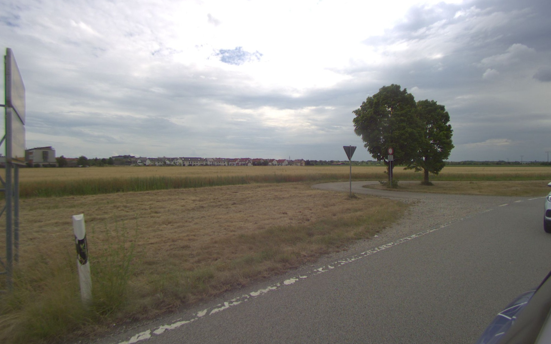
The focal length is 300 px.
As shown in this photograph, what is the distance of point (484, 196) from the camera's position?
687 inches

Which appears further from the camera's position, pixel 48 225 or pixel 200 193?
pixel 200 193

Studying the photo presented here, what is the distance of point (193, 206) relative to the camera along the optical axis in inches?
478

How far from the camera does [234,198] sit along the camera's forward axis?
1472 centimetres

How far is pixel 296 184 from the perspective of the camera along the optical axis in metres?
25.8

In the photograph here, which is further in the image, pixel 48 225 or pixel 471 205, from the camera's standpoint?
pixel 471 205

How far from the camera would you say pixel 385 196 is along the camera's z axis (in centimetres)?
1654

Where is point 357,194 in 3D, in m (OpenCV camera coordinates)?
(4.90, 1.27, 17.79)

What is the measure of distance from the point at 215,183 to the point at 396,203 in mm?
14621

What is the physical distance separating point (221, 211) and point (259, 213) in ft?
4.46

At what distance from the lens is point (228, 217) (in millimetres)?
9316

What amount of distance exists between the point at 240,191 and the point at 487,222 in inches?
485

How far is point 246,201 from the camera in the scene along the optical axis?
13.6m

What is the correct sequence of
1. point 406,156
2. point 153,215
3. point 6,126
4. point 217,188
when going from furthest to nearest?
point 406,156, point 217,188, point 153,215, point 6,126

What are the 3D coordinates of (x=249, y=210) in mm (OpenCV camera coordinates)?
(-982, 1368, 10948)

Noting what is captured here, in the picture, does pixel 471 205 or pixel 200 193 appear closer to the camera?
pixel 471 205

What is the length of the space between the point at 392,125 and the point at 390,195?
8.56 meters

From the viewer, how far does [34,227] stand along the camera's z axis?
7792 mm

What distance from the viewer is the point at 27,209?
36.3ft

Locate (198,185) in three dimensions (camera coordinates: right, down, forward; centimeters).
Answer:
(-589, 100, 2250)

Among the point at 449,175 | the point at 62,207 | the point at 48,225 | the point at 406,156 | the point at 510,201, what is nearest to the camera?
the point at 48,225

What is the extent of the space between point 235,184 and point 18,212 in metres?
14.4

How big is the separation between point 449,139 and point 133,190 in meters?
26.4
